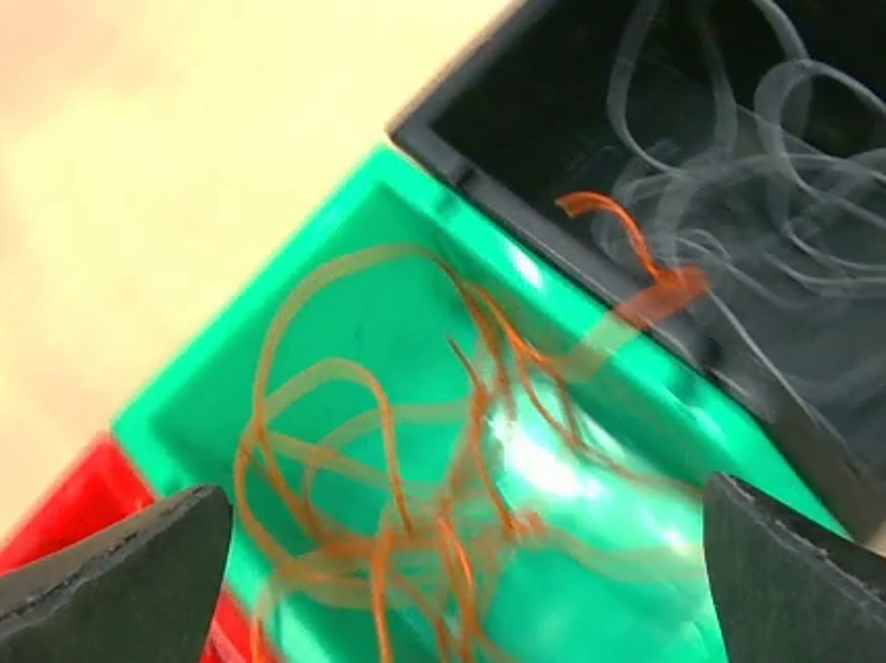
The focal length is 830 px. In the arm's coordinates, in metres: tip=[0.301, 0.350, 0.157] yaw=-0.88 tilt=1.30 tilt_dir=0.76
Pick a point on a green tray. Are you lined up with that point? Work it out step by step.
Green tray: pixel (638, 647)
Spot straight below the gripper: (588, 608)
Offset right in the image ~ 0.015 m
Offset up in the image ~ -0.012 m
Image right, in the arm's axes = (cos(yaw), sin(yaw)) = (cos(-0.88), sin(-0.88)) = (0.637, -0.771)
Image up, in the arm's axes = (-sin(yaw), cos(yaw)) = (0.771, 0.637)
Move = offset right * image right + offset up * image up = 0.015 * (0.637, -0.771) + (-0.012) * (0.771, 0.637) = (0.000, -0.019) m
Goal = tip + move = (0.301, 0.350) + (0.000, -0.019) = (0.301, 0.331) m
Distance to move = sqrt(0.000**2 + (-0.019)**2) = 0.019 m
Lined up (within 0.02 m)? 0.019 < 0.02, so yes
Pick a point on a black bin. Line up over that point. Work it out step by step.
Black bin: pixel (851, 278)
Spot straight below the gripper: (588, 608)
Offset right in the image ~ 0.095 m
Offset up in the image ~ 0.099 m
Image right, in the arm's axes = (cos(yaw), sin(yaw)) = (cos(-0.88), sin(-0.88)) = (0.637, -0.771)
Image up, in the arm's axes = (-sin(yaw), cos(yaw)) = (0.771, 0.637)
Move = offset right * image right + offset up * image up = 0.095 * (0.637, -0.771) + 0.099 * (0.771, 0.637) = (0.137, -0.010) m
Goal = tip + move = (0.301, 0.350) + (0.137, -0.010) = (0.438, 0.340) m
Distance to move = sqrt(0.137**2 + (-0.010)**2) = 0.137 m
Already lined up (within 0.02 m)? 0.137 >= 0.02, so no
